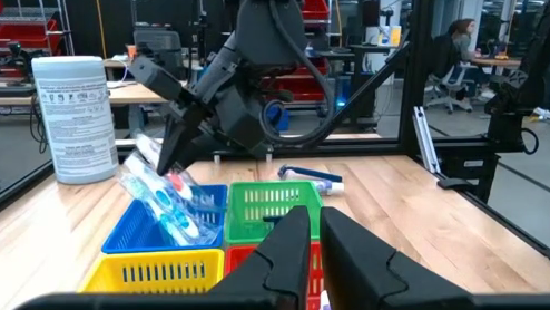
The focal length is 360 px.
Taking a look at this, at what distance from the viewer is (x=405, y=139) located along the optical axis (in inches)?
30.85

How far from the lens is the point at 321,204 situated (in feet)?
1.412

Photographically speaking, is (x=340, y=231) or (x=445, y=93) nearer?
(x=340, y=231)

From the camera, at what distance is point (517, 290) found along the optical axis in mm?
362

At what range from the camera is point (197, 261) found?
13.10 inches

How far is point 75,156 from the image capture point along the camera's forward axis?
0.619m

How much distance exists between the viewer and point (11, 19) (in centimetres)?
357.5

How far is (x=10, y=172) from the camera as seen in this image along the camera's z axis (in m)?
2.920

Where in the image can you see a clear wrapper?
(163, 195)

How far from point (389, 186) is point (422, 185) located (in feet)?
0.195

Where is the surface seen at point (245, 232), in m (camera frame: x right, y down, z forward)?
(-0.038, 0.101, 0.469)

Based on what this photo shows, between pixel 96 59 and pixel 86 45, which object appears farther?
pixel 86 45

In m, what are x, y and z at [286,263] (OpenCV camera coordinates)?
(0.002, 0.021, 0.069)

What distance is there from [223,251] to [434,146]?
59.5 cm

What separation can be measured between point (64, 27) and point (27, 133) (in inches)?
48.05

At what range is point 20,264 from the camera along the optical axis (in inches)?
16.21

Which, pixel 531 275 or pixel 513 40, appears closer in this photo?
pixel 531 275

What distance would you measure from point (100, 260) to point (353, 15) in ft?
13.876
